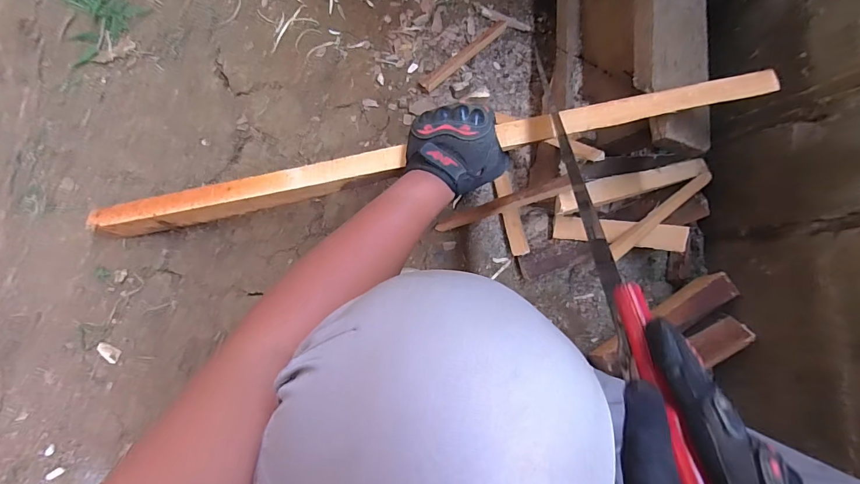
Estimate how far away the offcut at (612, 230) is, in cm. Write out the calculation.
Opposite edges: (553, 227), (688, 239)
Real size ≈ 22.1 cm
Size in pixels = sqrt((688 - 553)^2 + (239 - 227)^2) = 136 px
Focal length ≈ 400 px
Distance = focal length * real size / size in pixels = 400 * 22.1 / 136 = 65.0 cm
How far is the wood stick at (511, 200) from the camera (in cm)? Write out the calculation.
Opposite edges: (434, 227), (570, 182)
Real size ≈ 21.2 cm
Size in pixels = sqrt((570 - 434)^2 + (227 - 182)^2) = 143 px
Distance = focal length * real size / size in pixels = 400 * 21.2 / 143 = 59.3 cm
